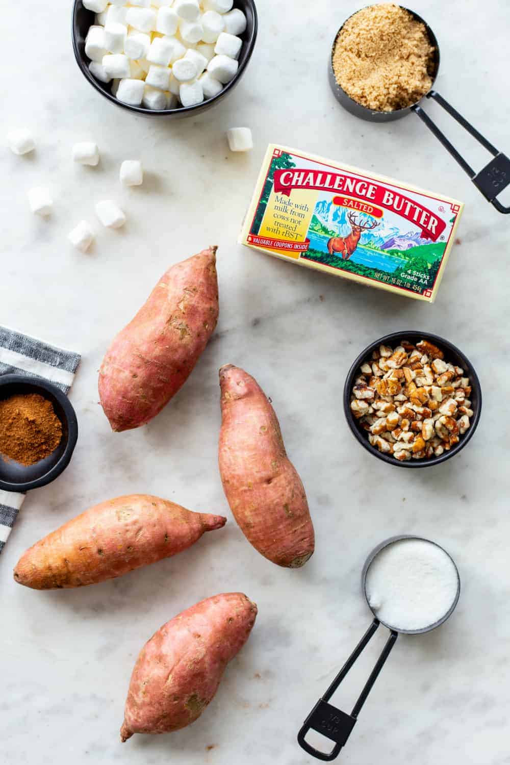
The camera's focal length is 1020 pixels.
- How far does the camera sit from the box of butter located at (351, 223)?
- 0.607 m
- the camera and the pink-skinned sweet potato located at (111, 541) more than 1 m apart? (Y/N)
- N
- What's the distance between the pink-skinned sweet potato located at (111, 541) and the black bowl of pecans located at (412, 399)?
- 0.203 m
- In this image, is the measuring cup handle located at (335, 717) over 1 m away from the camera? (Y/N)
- N
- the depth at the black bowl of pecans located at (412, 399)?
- 0.622 m
